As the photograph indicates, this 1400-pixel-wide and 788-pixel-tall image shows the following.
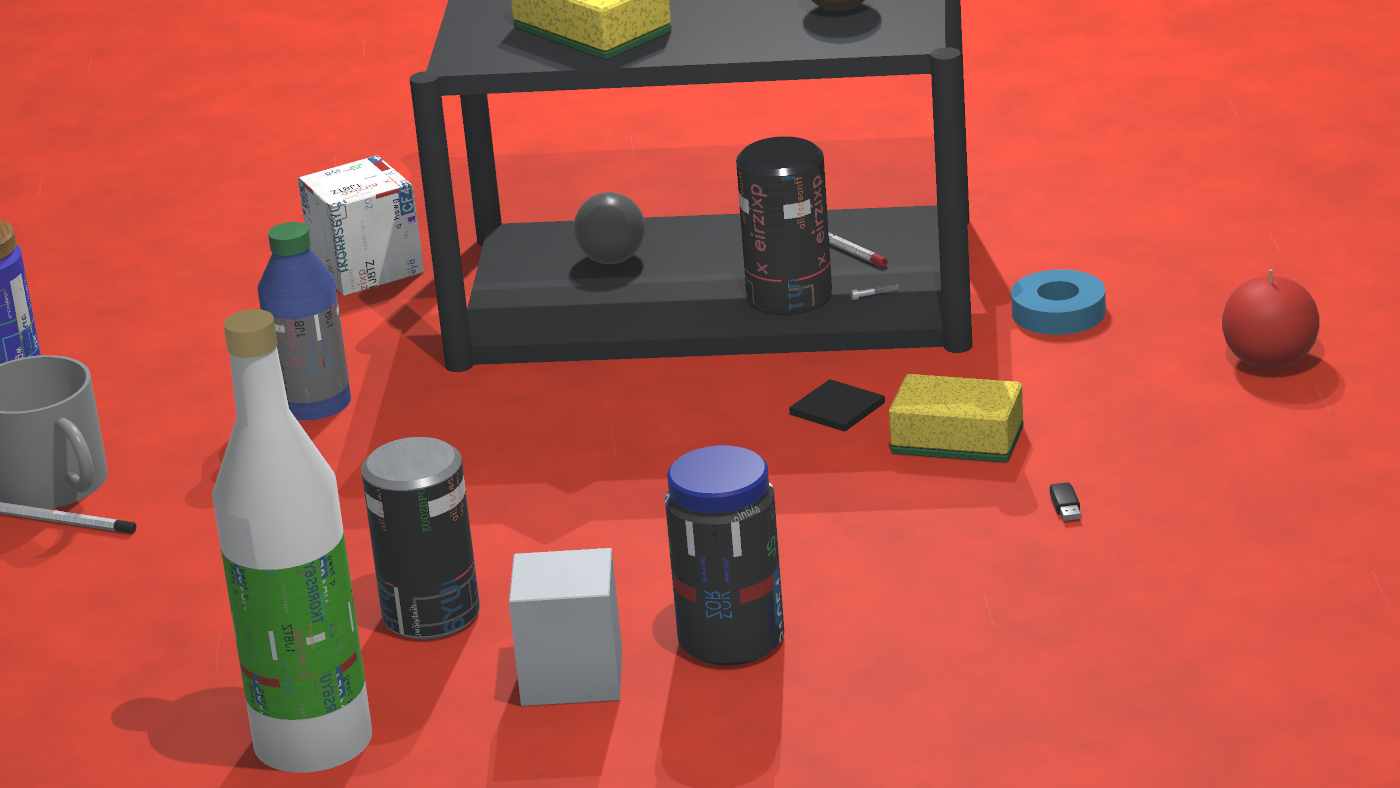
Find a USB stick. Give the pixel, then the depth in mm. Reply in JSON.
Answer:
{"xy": [1065, 501], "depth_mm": 2379}

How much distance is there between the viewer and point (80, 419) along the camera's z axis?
8.138 feet

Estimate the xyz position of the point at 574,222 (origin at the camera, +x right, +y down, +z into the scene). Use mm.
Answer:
(-99, -135, 2723)

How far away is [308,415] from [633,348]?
0.823 feet

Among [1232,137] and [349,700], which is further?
[1232,137]

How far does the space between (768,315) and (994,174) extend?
1.050 feet

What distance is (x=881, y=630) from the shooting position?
226.9 centimetres

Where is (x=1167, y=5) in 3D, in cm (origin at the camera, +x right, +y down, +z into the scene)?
(42.6, -35.4, 315.2)

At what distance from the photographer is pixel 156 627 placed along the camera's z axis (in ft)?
7.68

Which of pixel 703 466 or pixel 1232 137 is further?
pixel 1232 137

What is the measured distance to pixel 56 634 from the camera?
2.34 m

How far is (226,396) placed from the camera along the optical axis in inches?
103.28

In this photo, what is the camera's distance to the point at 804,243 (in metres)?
2.61

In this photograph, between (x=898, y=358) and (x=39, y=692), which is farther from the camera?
(x=898, y=358)

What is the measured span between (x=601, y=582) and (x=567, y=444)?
33.6cm

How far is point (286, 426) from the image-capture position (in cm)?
208.7

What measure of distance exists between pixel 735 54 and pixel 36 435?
0.57m

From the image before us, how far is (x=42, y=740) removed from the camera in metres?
2.23
